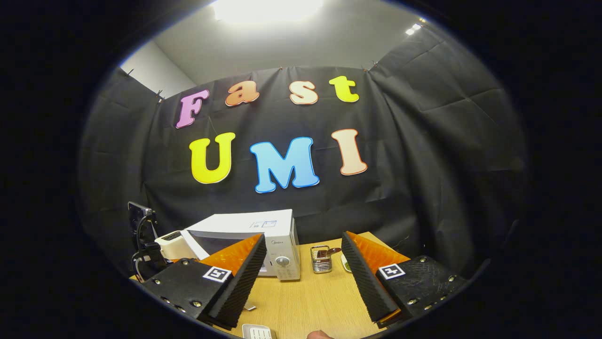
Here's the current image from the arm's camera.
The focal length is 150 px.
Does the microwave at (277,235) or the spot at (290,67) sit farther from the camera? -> Farther: the spot at (290,67)
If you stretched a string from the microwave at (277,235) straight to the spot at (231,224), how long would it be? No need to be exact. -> Roughly 22 cm.
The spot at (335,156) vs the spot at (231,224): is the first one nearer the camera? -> No
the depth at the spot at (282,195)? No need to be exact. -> Looks like 76 cm.
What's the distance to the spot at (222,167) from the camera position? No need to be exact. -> About 75 cm from the camera.
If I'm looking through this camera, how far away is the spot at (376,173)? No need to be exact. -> About 79 cm from the camera.
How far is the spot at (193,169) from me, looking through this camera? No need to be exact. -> I'd estimate 73 cm.
